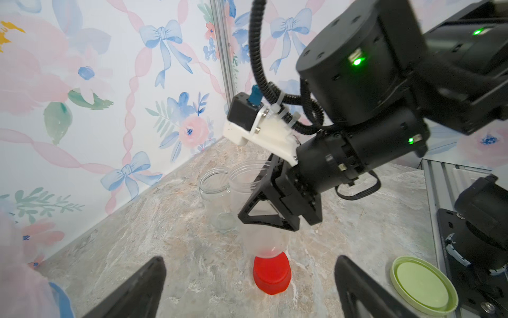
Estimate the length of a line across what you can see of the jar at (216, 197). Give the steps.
Actual size ≈ 14.4 cm
Endpoints: (211, 169), (223, 232)
Apparent size = sqrt((223 - 211)^2 + (232 - 169)^2) = 64 px
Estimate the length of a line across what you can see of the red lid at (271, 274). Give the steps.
Actual size ≈ 6.7 cm
Endpoints: (253, 277), (290, 271)
Apparent size = sqrt((290 - 253)^2 + (277 - 271)^2) = 37 px
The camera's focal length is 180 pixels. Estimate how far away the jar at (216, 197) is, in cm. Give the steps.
Depth = focal length * actual size / apparent size = 180 * 14.4 / 64 = 40.5 cm
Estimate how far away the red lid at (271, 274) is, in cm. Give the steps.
Depth = focal length * actual size / apparent size = 180 * 6.7 / 37 = 32.6 cm
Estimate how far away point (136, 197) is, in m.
0.567
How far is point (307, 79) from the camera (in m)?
0.140
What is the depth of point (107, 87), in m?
0.467
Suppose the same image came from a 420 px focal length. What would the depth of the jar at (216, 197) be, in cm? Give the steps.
Depth = focal length * actual size / apparent size = 420 * 14.4 / 64 = 94.5 cm
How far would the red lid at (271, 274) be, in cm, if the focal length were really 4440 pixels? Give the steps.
Depth = focal length * actual size / apparent size = 4440 * 6.7 / 37 = 804.0 cm
